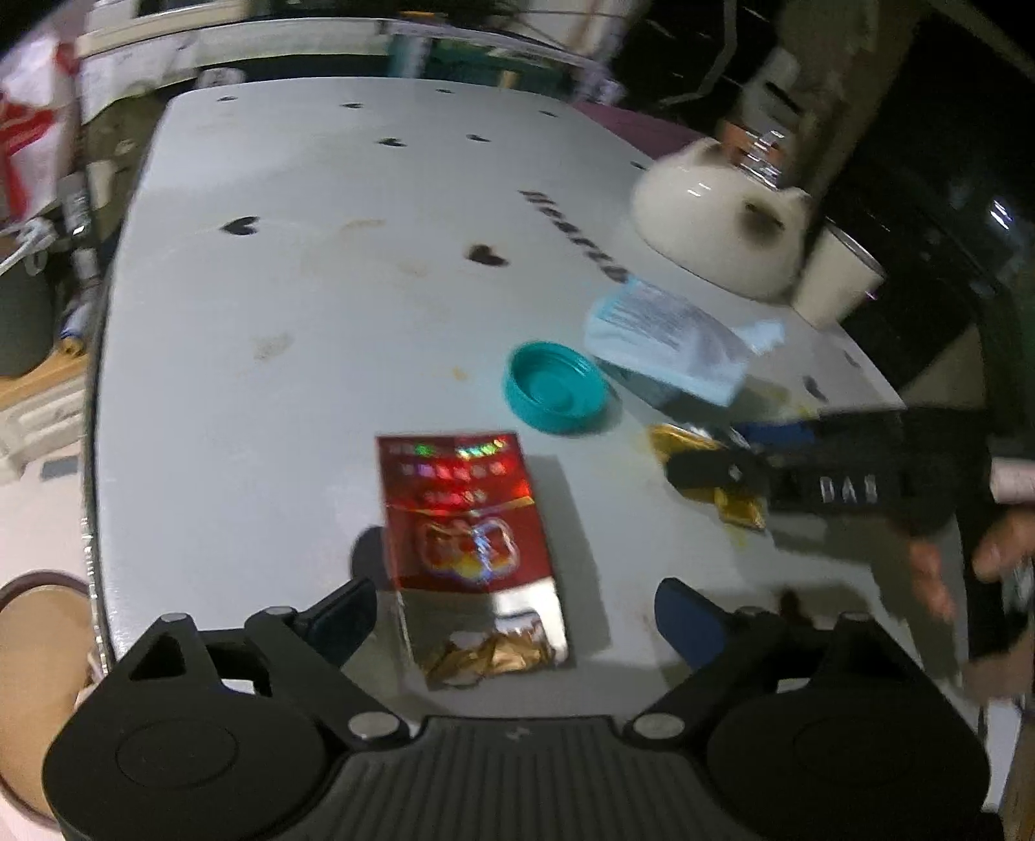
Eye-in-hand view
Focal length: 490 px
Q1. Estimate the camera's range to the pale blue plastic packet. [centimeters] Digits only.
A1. 20.9

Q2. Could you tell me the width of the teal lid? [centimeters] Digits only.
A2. 5.3

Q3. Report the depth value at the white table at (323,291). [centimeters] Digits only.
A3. 23.6

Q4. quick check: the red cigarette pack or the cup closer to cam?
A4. red cigarette pack

